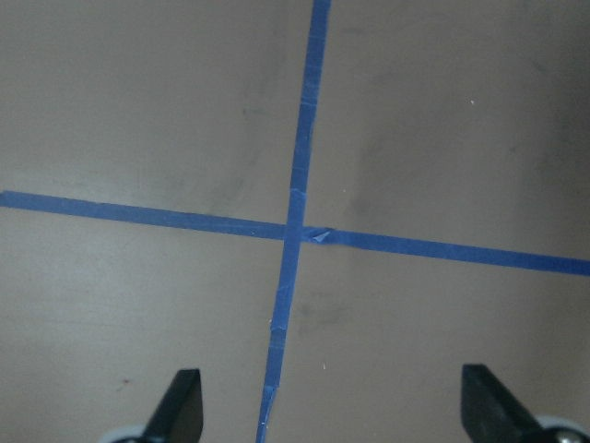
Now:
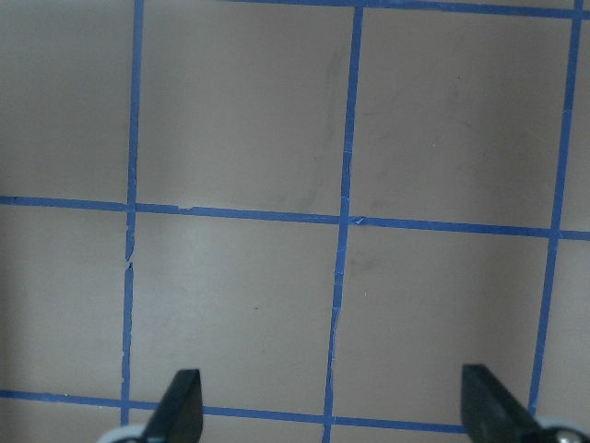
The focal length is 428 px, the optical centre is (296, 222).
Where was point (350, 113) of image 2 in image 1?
[318, 27]
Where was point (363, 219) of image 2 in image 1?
[330, 233]
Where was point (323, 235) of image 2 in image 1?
[253, 260]
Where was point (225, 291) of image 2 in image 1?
[68, 348]
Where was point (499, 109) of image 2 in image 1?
out of view
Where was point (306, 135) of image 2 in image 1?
[229, 63]
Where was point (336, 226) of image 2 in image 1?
[279, 243]
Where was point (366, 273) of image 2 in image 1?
[328, 330]
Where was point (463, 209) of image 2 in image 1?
[511, 225]
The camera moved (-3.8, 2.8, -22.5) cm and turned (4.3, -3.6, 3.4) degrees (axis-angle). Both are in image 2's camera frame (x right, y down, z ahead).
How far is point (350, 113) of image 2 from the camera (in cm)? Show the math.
Match in image 1: (318, 27)
Lens distortion: small
Corrected for the turn = (318, 27) rotated by (-4.3, 3.6, -3.4) degrees = (334, 62)
Parallax in y = 62 - 113 = -51 px
Pixels from centre = 62 - 222 = -160 px
Depth = (focal length * move down - pixels from centre * move ahead) / parallax = (428 * 2.8 - (-160) * (-22.5)) / (-51) = (1198.4 - 3600) / (-51) = -2401.6 / (-51) = 47.1 cm
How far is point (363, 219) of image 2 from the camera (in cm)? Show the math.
Match in image 1: (330, 233)
Lens distortion: small
Corrected for the turn = (330, 233) rotated by (-4.3, 3.6, -3.4) degrees = (359, 263)
Parallax in y = 263 - 219 = 44 px
Pixels from centre = 263 - 222 = 41 px
Depth = (focal length * move down - pixels from centre * move ahead) / parallax = (428 * 2.8 - 41 * (-22.5)) / 44 = (1198.4 - (-922.5)) / 44 = 2120.9 / 44 = 48.2 cm
